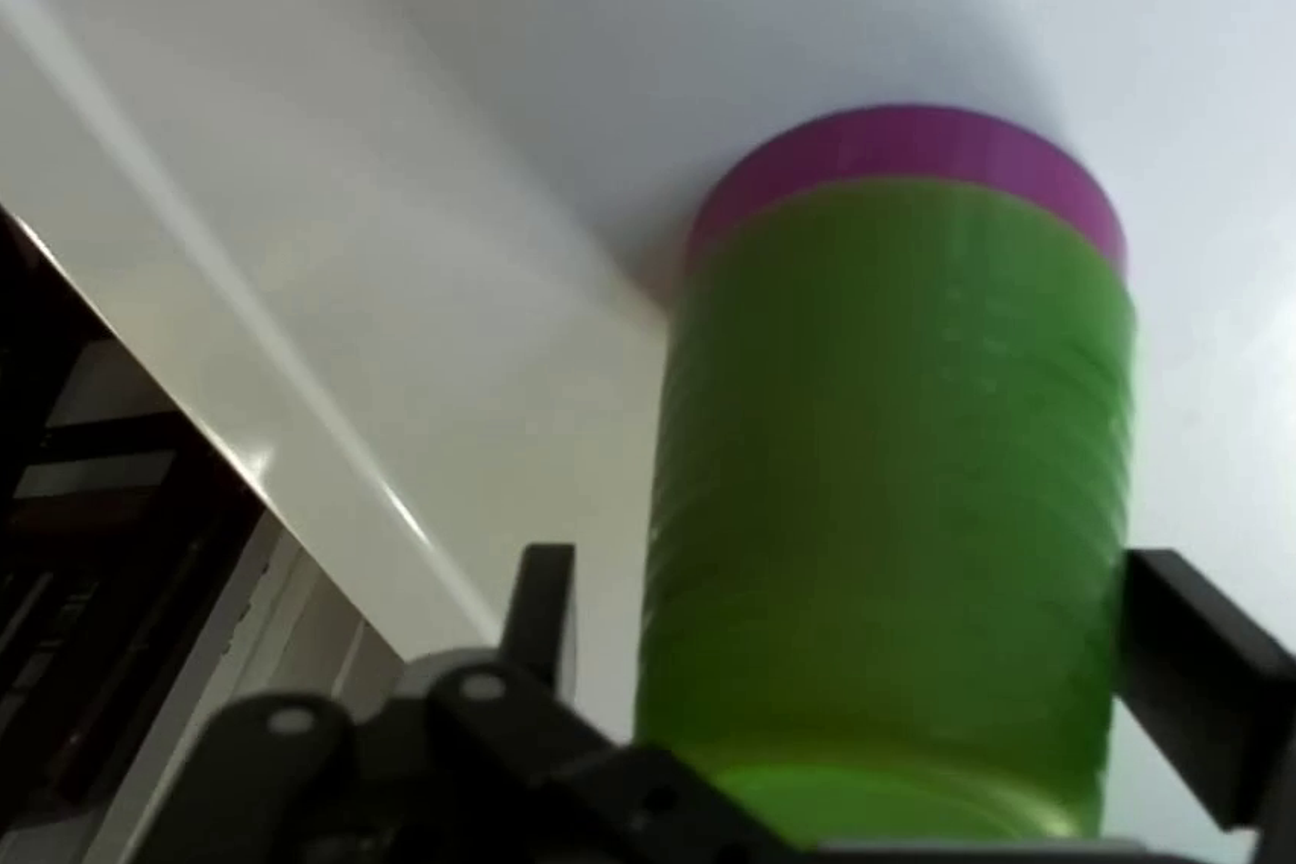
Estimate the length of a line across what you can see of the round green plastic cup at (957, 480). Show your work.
Real span ≈ 6.2 cm
Edges: (657, 461), (1124, 492)
Apparent span = √((1124 − 657)² + (492 − 461)²) = 468 px
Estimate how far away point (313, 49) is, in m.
0.179
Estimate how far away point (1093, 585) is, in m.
0.135
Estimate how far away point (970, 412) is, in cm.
13.7
